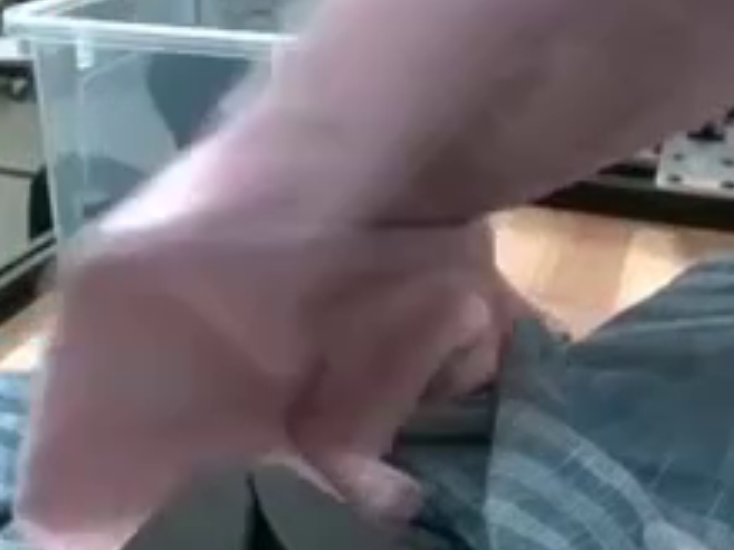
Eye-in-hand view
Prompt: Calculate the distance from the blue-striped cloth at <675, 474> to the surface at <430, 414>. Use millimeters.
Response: ~52 millimeters

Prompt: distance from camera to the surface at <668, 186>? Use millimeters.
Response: ~727 millimeters

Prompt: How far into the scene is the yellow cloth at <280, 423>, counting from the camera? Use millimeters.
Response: I don't see any yellow cloth in this image.

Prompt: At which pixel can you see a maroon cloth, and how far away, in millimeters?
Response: No maroon cloth in view, so I can't say.

